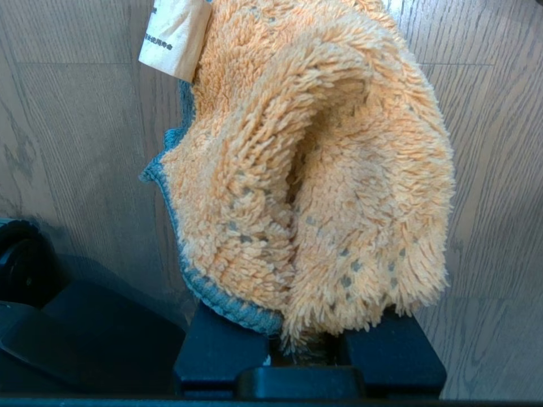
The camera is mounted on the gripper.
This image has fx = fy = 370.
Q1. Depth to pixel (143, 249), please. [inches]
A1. 19.3 in

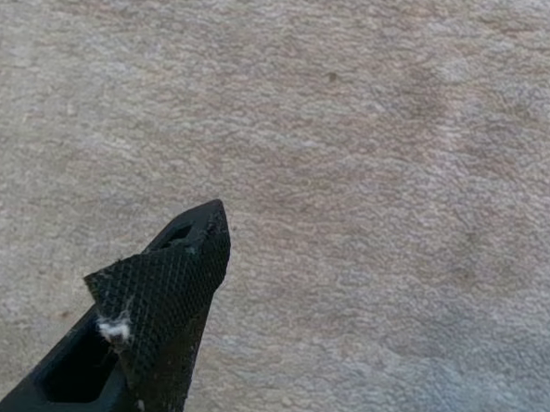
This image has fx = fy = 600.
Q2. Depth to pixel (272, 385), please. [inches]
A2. 14.0 in

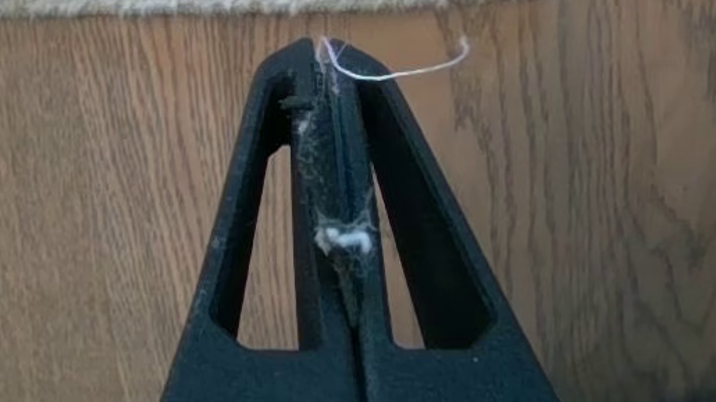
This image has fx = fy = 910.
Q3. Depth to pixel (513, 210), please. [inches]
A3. 19.8 in

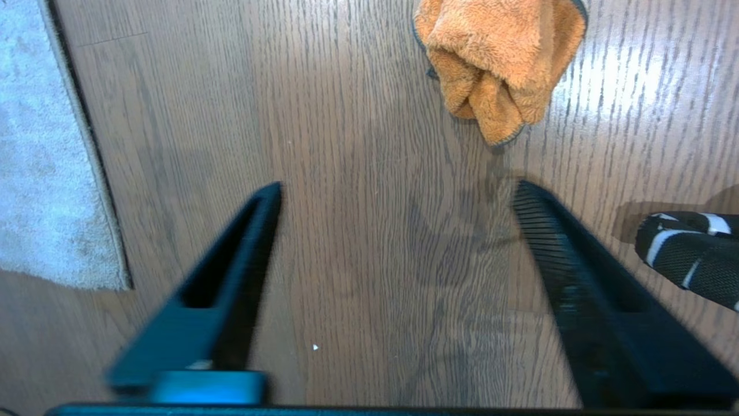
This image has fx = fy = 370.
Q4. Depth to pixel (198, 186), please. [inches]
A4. 17.9 in

